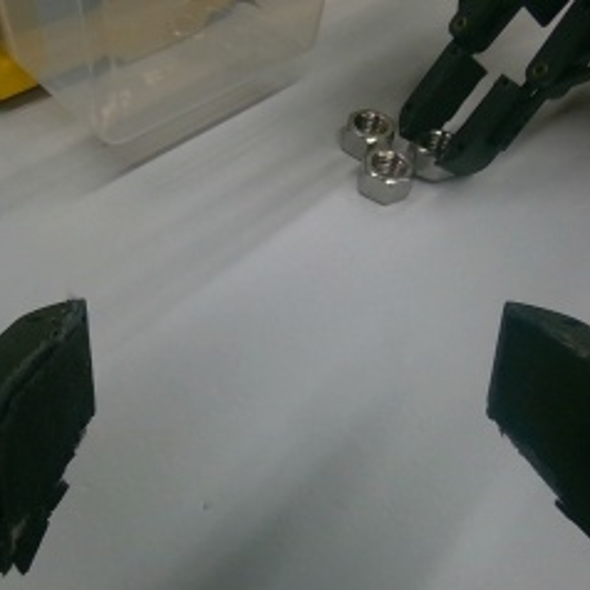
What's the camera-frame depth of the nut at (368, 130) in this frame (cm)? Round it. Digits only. 24
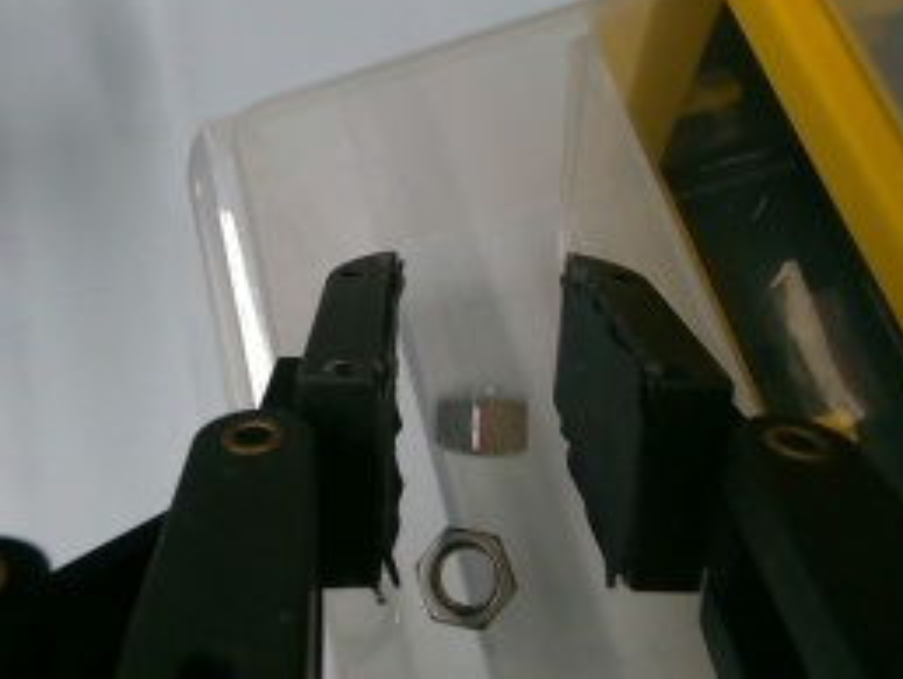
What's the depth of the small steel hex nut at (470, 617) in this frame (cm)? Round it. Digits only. 17
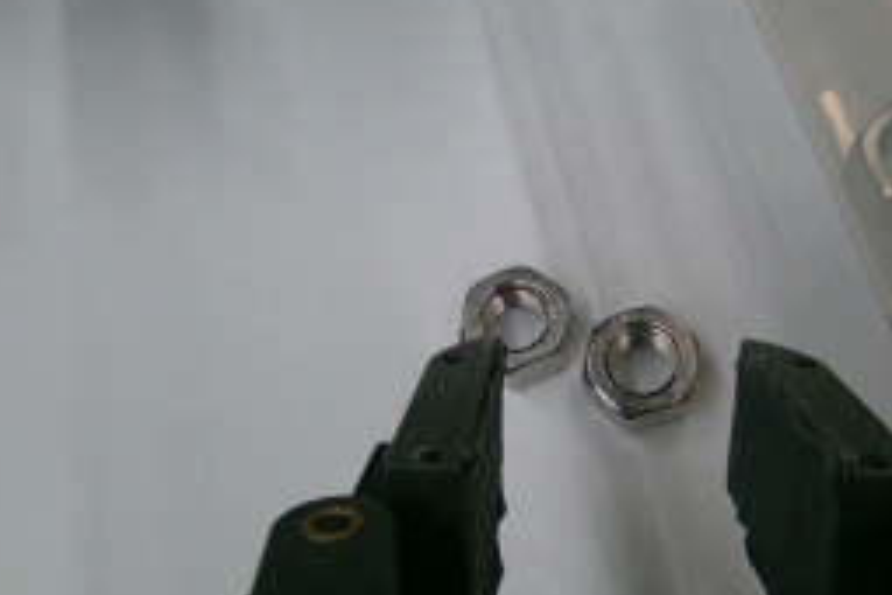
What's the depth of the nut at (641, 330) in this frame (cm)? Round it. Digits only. 15
